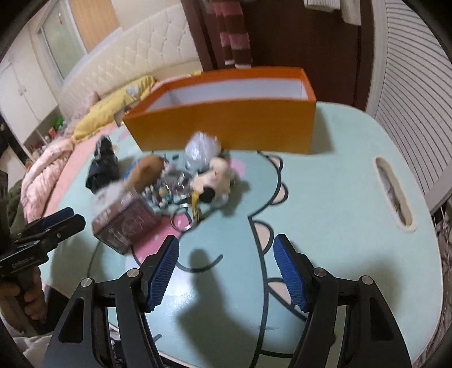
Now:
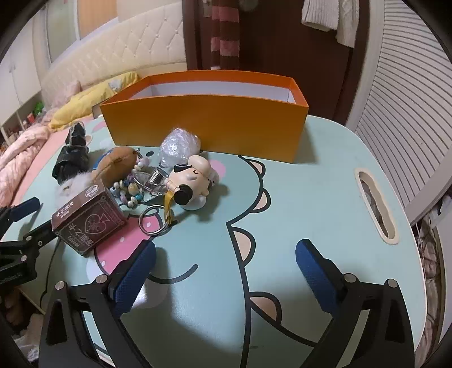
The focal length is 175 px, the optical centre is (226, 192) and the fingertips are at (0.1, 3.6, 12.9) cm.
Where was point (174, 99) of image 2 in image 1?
[191, 107]
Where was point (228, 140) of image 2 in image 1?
[246, 138]
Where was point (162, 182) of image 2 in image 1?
[188, 184]
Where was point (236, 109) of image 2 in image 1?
[250, 112]
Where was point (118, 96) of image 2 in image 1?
[138, 108]
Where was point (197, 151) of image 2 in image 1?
[218, 152]
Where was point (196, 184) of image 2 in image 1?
[218, 184]
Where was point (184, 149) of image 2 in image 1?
[205, 153]
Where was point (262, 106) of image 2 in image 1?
[273, 107]
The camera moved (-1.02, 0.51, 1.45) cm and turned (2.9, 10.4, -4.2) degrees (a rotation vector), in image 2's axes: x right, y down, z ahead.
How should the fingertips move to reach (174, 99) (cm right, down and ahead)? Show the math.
In image 1: (191, 107)
Lens distortion: too large to triangulate
Estimated depth ≈ 14.4 cm
Right of the camera ≈ -4.9 cm
Down from the camera ≈ -8.8 cm
From the fingertips = (right, down, depth) - fingertips = (-4.9, -8.8, 14.4) - (0.1, 3.6, 12.9) = (-5.0, -12.4, 1.5) cm
Between the fingers? no
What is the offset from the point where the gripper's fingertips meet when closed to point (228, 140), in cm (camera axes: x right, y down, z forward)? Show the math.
In image 1: (246, 138)
Lens distortion: small
Without the rotation = (246, 138) rotated by (-2.9, -10.4, 4.2) degrees = (218, 148)
Disparity in x = 218 - 228 = -10 px
Pixels from centre = 218 - 226 = -8 px
Depth = (focal length * move right - pixels from centre * move ahead) / disparity = (175 * (-1.02) - (-8) * 1.45) / (-10) = (-178.5 - (-11.6)) / (-10) = -166.9 / (-10) = 16.7 cm
Right of the camera ≈ 0.2 cm
Down from the camera ≈ -5.1 cm
From the fingertips = (right, down, depth) - fingertips = (0.2, -5.1, 16.7) - (0.1, 3.6, 12.9) = (0.1, -8.7, 3.8) cm
Between the fingers? no
